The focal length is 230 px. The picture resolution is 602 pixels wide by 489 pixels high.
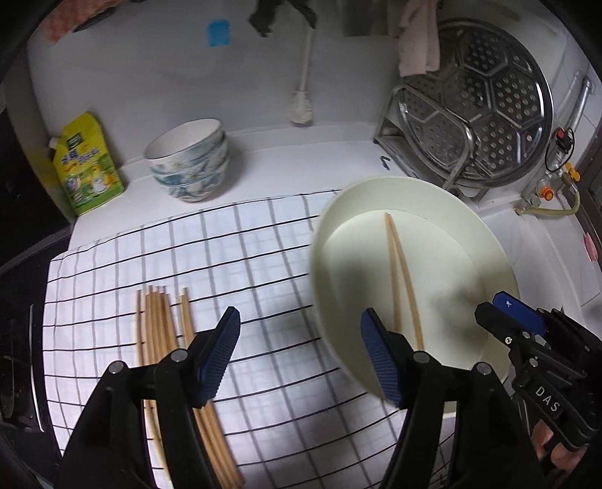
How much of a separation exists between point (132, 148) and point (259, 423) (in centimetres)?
45.8

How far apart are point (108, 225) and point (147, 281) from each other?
0.16 metres

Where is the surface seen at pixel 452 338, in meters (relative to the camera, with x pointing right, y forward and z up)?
(0.186, 0.222, -0.105)

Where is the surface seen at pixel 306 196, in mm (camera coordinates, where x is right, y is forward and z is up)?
(9, 312, 77)

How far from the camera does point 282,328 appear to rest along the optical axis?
9.52 inches

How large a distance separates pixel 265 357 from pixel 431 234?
0.28 m

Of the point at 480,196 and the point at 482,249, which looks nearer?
the point at 482,249

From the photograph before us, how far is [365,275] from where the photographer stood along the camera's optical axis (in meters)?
0.26

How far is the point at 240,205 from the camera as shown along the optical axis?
11.72 inches

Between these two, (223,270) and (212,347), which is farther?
(223,270)

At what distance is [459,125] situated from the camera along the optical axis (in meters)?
0.25

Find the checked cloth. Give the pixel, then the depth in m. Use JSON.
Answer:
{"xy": [263, 263], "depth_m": 0.280}

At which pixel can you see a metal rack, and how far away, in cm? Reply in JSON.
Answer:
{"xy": [425, 113], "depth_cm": 31.8}

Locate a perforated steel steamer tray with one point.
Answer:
(485, 113)

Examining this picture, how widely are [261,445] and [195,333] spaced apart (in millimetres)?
142

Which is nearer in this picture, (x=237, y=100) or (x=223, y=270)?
(x=223, y=270)

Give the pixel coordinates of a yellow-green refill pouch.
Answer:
(87, 166)

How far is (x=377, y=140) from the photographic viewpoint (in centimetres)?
45.6

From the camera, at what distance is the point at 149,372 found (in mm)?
64

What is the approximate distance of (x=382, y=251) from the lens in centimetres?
27.9

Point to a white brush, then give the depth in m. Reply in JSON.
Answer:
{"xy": [301, 105], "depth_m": 0.349}

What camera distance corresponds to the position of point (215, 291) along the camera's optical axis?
0.25m
